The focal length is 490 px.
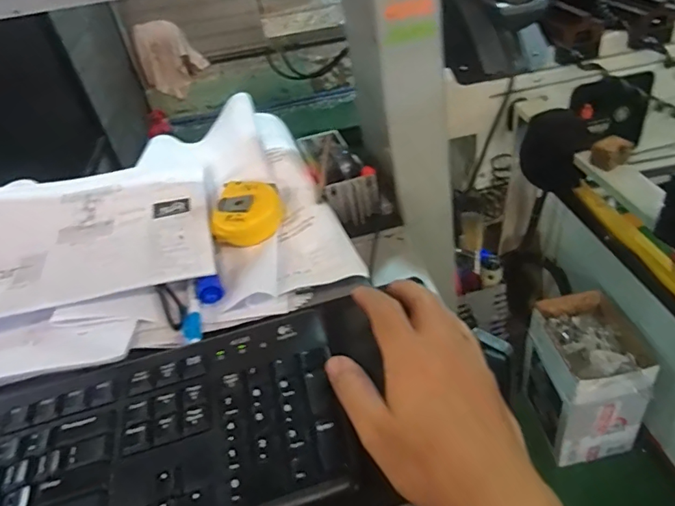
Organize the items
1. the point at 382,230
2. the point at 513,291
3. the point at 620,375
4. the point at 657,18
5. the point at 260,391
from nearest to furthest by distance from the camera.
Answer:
1. the point at 260,391
2. the point at 382,230
3. the point at 620,375
4. the point at 657,18
5. the point at 513,291

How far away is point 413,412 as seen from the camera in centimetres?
28.1

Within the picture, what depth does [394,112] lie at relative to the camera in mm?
464

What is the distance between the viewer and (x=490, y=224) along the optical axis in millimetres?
1900

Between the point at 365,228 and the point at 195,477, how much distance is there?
0.271 m

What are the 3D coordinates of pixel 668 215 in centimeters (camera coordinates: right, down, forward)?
(61.1, -6.9, 85.2)

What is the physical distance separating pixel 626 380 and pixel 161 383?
3.581 ft

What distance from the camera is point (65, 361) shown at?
1.314ft

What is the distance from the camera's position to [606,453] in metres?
1.303

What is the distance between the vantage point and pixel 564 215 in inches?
60.22

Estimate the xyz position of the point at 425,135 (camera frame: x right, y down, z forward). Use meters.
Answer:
(0.086, -0.114, 0.472)

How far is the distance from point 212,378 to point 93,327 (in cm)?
11.9

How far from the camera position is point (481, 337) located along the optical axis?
630 millimetres

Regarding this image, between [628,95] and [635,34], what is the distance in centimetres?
26.4

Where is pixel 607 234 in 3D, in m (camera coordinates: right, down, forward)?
(0.621, -0.043, 1.075)

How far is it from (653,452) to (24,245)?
5.050ft

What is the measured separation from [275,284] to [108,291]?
135 millimetres

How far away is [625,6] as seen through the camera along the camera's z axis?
154.4 centimetres

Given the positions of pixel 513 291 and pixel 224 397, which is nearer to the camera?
pixel 224 397

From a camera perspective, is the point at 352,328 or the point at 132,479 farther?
the point at 352,328

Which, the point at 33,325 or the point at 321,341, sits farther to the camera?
the point at 33,325

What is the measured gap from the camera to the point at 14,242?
50.3 cm

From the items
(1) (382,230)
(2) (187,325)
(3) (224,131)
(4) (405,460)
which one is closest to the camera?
(4) (405,460)
